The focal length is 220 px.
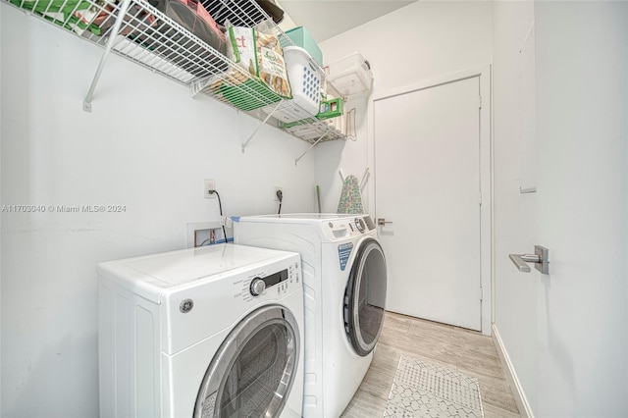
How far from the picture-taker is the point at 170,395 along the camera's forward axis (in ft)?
1.86

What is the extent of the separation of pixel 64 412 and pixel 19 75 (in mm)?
1274

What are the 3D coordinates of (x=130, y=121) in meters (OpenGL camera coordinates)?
(-0.88, 0.42, -1.06)

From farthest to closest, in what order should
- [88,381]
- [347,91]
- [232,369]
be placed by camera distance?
[347,91] > [88,381] > [232,369]

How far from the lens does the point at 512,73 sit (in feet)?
4.17

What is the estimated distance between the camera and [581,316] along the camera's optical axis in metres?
0.47

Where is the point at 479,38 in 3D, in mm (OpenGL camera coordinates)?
(1362, 1402, -1811)

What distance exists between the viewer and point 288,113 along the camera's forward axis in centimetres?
171

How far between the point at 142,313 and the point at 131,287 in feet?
0.32

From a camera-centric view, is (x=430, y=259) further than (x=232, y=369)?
Yes

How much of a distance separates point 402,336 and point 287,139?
204 cm

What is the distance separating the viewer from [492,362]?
150 cm

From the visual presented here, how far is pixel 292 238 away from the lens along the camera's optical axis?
110 cm

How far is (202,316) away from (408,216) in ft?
6.36

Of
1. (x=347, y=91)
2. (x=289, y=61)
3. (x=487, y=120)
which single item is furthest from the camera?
(x=347, y=91)

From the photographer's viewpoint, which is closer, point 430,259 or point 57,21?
point 57,21

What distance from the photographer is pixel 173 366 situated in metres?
0.56

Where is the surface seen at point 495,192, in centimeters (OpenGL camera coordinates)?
(142, 13, -172)

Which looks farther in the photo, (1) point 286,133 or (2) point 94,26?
(1) point 286,133

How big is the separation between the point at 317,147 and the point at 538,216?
218 centimetres

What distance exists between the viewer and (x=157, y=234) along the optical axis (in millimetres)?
1152

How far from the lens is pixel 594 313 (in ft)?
1.46

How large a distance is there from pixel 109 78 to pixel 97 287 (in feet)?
3.01
